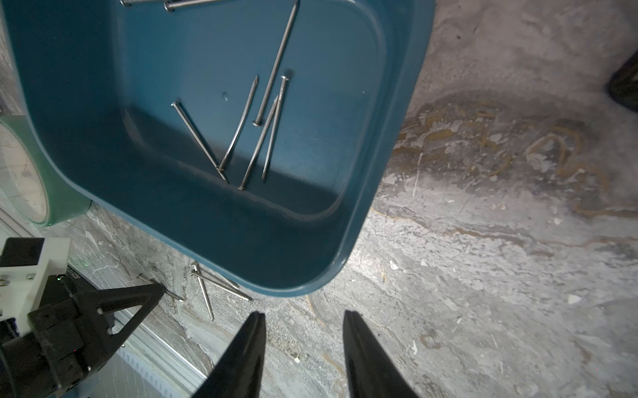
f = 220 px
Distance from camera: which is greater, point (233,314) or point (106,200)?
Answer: point (233,314)
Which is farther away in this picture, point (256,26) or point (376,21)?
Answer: point (256,26)
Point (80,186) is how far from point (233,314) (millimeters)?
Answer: 180 millimetres
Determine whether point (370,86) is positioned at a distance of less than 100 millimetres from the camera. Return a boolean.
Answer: false
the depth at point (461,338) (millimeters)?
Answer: 168 millimetres
